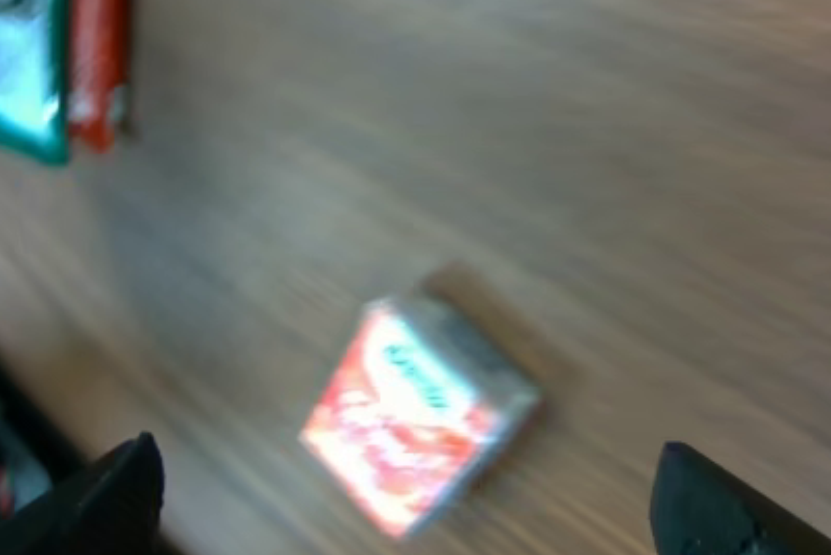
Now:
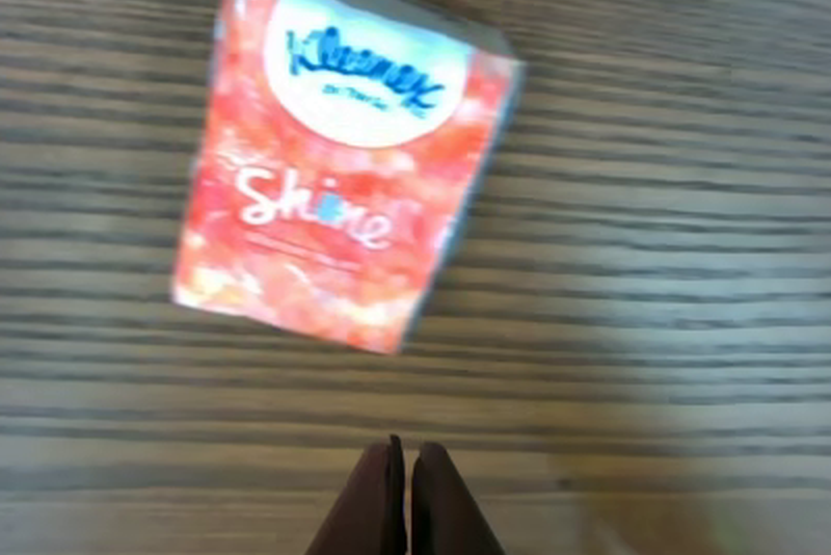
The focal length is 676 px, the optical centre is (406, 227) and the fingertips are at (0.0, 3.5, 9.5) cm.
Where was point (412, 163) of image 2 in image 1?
[431, 440]
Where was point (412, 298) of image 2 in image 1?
[413, 517]
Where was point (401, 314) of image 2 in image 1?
[405, 523]
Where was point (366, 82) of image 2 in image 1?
[414, 384]
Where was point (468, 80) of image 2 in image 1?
[467, 411]
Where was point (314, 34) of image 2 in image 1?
[390, 347]
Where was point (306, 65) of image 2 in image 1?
[387, 360]
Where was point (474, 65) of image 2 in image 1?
[473, 405]
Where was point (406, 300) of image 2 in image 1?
[409, 516]
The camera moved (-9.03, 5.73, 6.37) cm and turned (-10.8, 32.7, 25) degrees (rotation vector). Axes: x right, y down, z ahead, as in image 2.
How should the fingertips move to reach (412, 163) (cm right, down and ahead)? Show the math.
Same point in image 1: (431, 440)
Lens distortion: small
With the camera's turn undone = (431, 440) rotated by (10.8, -32.7, -25) degrees = (101, 380)
Shift in x = 101 - 412 = -311 px
Pixels from centre = 101 - 406 = -305 px
Depth = (focal length * move right - pixels from centre * move ahead) / shift = (676 * (-9.03) - (-305) * 6.37) / (-311) = (-6104.28 - (-1942.85)) / (-311) = -4161.43 / (-311) = 13.4 cm
Right of the camera = (x - centre x) * depth / focal length = (412 - 406) * 13.4 / 676 = 0.1 cm
Down from the camera = (y - centre y) * depth / focal length = (163 - 227) * 13.4 / 676 = -1.3 cm
Offset = (right, down, depth) - fingertips = (0.1, -1.3, 13.4) - (0.0, 3.5, 9.5) = (0.1, -4.8, 3.9) cm
Between the fingers? no
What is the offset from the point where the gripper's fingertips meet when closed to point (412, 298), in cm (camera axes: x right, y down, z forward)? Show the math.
Same point in image 1: (413, 517)
Lens distortion: small
With the camera's turn undone = (413, 517) rotated by (10.8, -32.7, -25) degrees = (122, 457)
Shift in x = 122 - 412 = -290 px
Pixels from centre = 122 - 406 = -284 px
Depth = (focal length * move right - pixels from centre * move ahead) / shift = (676 * (-9.03) - (-284) * 6.37) / (-290) = (-6104.28 - (-1809.08)) / (-290) = -4295.2 / (-290) = 14.8 cm
Right of the camera = (x - centre x) * depth / focal length = (412 - 406) * 14.8 / 676 = 0.1 cm
Down from the camera = (y - centre y) * depth / focal length = (298 - 227) * 14.8 / 676 = 1.6 cm
Offset = (right, down, depth) - fingertips = (0.1, 1.6, 14.8) - (0.0, 3.5, 9.5) = (0.1, -1.9, 5.3) cm
Between the fingers? no
